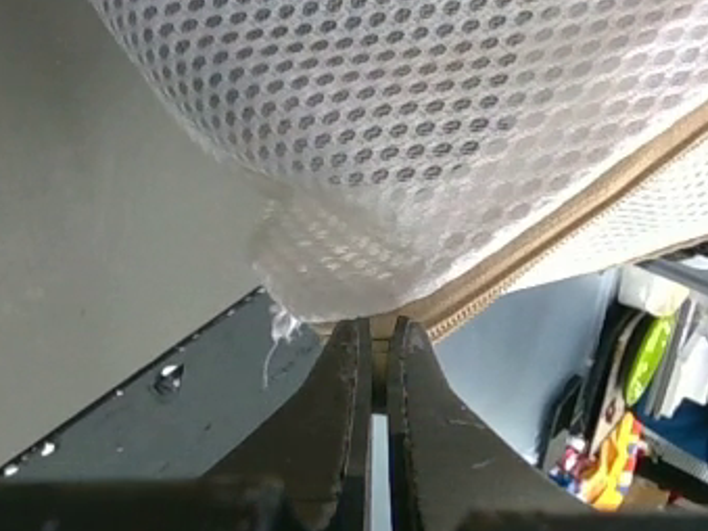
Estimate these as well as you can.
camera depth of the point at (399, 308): 15.6 cm
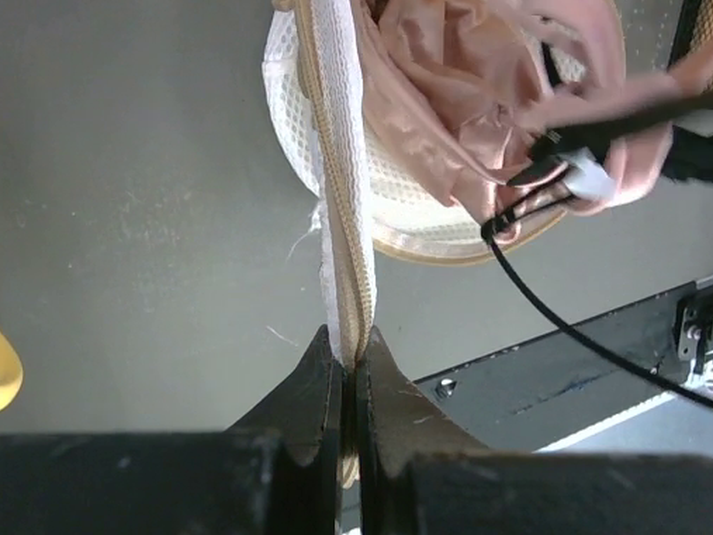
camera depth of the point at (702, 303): 51.2 cm
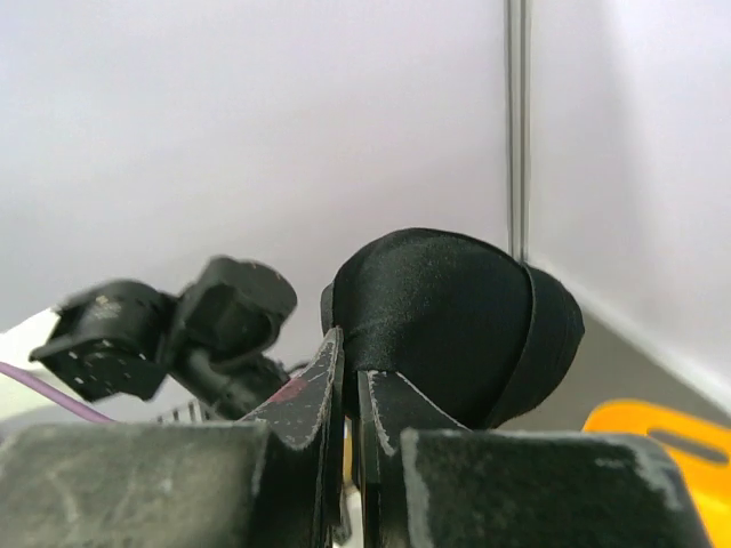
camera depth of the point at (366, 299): 13.4 cm
